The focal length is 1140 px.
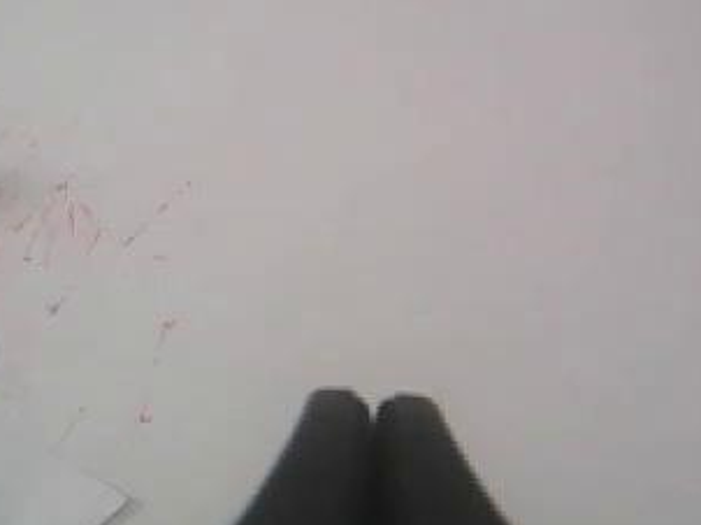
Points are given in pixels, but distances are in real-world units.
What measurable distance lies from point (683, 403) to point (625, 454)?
0.078ft

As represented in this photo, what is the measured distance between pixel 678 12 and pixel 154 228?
0.747 feet

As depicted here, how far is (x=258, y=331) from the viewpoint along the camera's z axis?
0.34 m

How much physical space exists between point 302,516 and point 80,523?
21.4 centimetres

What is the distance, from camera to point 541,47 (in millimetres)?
440

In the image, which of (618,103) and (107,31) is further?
(107,31)

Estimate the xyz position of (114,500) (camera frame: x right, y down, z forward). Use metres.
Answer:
(-0.059, 0.060, 0.296)

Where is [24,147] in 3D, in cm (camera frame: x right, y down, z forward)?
(-11.9, -4.2, 41.8)

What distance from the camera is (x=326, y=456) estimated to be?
0.335 ft

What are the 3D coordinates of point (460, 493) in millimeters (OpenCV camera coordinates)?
(9, 19, 94)

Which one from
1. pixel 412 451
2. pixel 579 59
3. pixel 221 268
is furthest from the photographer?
pixel 579 59

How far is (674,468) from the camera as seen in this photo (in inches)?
11.38

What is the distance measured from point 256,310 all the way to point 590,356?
0.10 metres

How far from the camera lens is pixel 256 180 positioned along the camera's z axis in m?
0.39

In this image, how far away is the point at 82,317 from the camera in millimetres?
348

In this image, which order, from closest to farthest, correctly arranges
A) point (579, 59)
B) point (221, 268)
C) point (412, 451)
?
1. point (412, 451)
2. point (221, 268)
3. point (579, 59)

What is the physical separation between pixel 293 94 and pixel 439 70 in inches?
2.24

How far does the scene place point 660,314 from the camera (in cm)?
32.9

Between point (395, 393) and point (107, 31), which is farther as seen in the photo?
point (107, 31)

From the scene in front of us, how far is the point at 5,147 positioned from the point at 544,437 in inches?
9.05

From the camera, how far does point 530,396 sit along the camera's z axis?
310mm

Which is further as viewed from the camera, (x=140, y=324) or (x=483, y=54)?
(x=483, y=54)

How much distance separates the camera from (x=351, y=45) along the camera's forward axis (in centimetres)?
45.4
